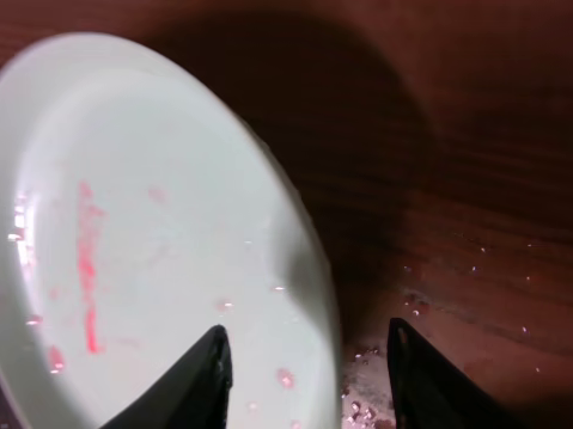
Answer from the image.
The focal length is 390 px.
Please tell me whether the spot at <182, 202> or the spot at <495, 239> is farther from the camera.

The spot at <182, 202>

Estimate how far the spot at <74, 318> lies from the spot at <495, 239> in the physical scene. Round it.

Roughly 7in

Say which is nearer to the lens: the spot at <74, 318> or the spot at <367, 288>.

The spot at <367, 288>

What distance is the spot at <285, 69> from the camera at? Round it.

Roughly 6in

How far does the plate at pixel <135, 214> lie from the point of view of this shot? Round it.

Roughly 6in

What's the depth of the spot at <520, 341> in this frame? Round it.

Roughly 5in

